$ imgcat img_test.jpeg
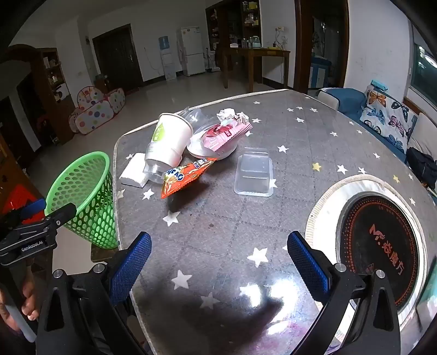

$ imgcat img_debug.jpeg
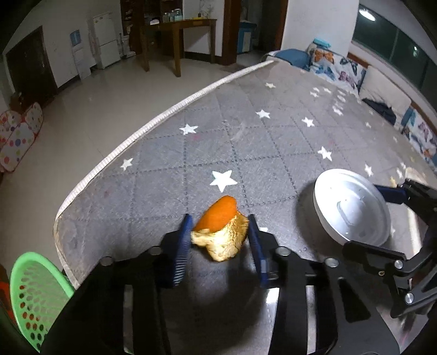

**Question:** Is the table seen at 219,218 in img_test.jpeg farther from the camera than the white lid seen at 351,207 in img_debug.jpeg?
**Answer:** yes

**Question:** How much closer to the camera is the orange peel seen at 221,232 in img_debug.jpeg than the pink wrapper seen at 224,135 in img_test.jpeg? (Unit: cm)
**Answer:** 11.0

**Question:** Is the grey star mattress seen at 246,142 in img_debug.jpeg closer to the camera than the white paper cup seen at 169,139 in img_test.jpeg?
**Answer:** yes

